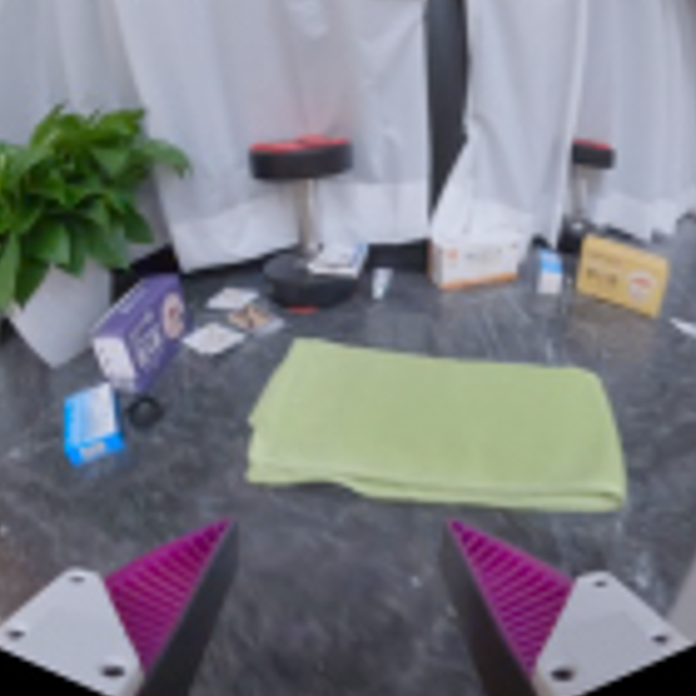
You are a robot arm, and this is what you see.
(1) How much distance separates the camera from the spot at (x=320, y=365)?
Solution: 20.7 inches
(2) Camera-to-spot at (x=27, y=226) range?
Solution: 16.2 inches
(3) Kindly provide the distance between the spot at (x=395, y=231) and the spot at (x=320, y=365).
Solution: 13.5 inches
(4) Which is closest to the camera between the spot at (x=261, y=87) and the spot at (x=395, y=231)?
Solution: the spot at (x=261, y=87)
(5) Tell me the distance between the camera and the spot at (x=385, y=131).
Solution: 26.1 inches
